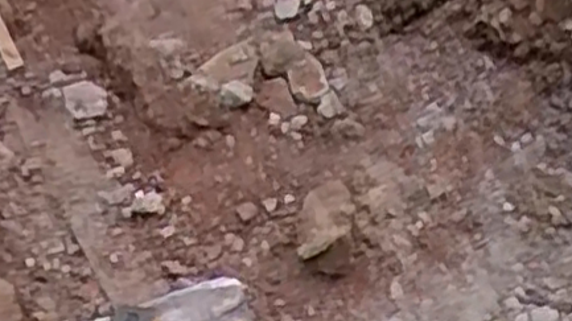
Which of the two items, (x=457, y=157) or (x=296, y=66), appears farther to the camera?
(x=296, y=66)

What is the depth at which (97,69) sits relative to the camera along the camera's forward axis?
2.646 m

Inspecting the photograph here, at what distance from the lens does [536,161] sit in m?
2.020

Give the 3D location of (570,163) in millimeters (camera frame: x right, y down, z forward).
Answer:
(612, 6, 2012)

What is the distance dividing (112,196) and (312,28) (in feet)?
2.214

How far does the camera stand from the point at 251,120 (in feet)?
7.116

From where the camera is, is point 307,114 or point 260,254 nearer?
point 260,254

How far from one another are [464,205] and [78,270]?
0.829 meters

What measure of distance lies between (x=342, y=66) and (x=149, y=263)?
0.679 metres

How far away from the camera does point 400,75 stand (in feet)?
7.227

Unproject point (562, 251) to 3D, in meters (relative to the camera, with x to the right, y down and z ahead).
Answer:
(0.564, 0.186, 1.895)

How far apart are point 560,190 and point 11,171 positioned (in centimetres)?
127.1

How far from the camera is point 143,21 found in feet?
8.281

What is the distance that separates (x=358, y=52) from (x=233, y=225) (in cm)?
57.3

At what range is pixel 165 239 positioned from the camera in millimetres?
2014

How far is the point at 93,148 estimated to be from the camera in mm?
2327

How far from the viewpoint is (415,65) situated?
2.214 metres

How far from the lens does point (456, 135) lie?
2.050 meters

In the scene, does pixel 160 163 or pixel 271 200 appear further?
pixel 160 163

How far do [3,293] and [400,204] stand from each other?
0.821m

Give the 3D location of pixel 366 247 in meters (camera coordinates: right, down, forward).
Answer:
(0.162, 0.175, 1.870)
